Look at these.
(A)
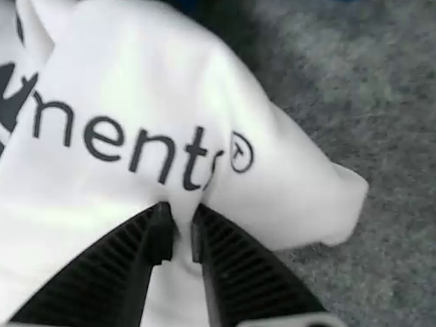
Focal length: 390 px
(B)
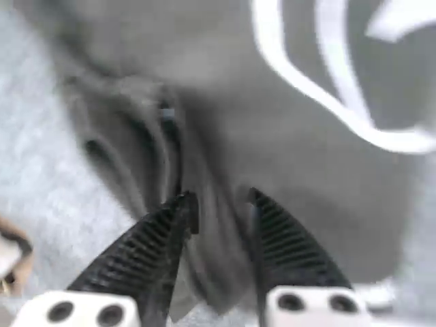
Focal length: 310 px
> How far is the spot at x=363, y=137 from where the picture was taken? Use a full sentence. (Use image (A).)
The camera's distance to the spot at x=363, y=137 comes out to 145mm.
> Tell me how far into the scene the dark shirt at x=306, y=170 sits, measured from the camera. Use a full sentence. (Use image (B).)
The distance from the camera to the dark shirt at x=306, y=170 is 130mm.
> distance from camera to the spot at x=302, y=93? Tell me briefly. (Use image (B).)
The spot at x=302, y=93 lies at roughly 117mm from the camera.
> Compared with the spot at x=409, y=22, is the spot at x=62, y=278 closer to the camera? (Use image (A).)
yes
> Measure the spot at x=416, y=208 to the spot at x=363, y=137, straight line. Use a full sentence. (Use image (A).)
Going straight from the spot at x=416, y=208 to the spot at x=363, y=137 covers 34mm.
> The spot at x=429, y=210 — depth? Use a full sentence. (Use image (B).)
The camera's distance to the spot at x=429, y=210 comes out to 130mm.
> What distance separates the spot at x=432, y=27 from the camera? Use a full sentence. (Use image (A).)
From where the picture was taken, the spot at x=432, y=27 is about 137mm away.
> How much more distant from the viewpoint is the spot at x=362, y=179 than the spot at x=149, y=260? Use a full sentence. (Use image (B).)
The depth of the spot at x=362, y=179 exceeds that of the spot at x=149, y=260 by 34mm.
